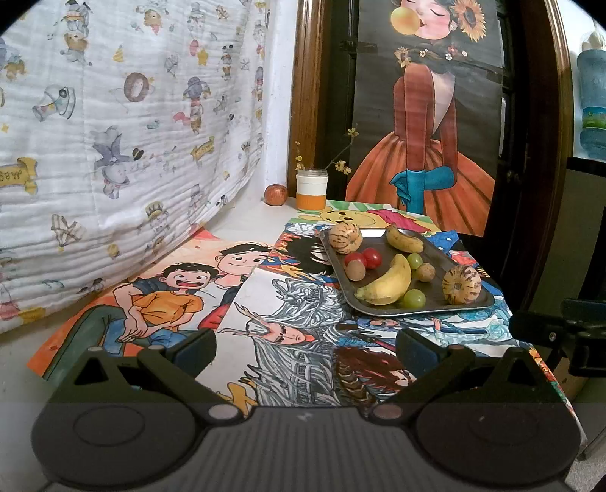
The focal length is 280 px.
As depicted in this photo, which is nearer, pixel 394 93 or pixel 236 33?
pixel 236 33

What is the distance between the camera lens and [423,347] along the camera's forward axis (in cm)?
10.6

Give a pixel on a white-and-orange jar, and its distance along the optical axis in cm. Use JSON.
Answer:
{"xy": [311, 189], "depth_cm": 70.7}

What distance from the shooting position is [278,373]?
202mm

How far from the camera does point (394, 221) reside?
2.320 ft

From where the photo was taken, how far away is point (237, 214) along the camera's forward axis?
64.4cm

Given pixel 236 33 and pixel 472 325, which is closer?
pixel 472 325

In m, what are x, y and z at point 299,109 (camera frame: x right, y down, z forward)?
(-0.016, -0.443, 0.730)

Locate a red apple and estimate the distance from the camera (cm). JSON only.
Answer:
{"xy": [275, 194], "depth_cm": 75.5}

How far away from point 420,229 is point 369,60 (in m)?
0.669

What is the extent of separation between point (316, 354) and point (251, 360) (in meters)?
0.055

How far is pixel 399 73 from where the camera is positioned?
814 millimetres

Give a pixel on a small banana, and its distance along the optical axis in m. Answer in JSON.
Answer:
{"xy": [403, 238], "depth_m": 0.473}

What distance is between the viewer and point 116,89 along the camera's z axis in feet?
0.628

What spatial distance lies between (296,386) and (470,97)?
44.74 inches

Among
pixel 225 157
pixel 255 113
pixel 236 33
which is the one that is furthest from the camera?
pixel 255 113

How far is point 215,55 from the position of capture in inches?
13.35

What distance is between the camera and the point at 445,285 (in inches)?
12.40

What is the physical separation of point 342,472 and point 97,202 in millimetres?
287

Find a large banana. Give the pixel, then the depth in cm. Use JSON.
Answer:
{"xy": [390, 284], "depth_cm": 31.2}

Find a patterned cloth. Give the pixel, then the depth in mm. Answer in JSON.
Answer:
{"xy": [113, 133], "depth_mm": 210}

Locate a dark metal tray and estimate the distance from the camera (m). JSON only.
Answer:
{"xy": [470, 309], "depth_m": 0.291}

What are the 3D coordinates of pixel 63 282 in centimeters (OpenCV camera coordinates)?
(-22.2, 1.9, 18.6)
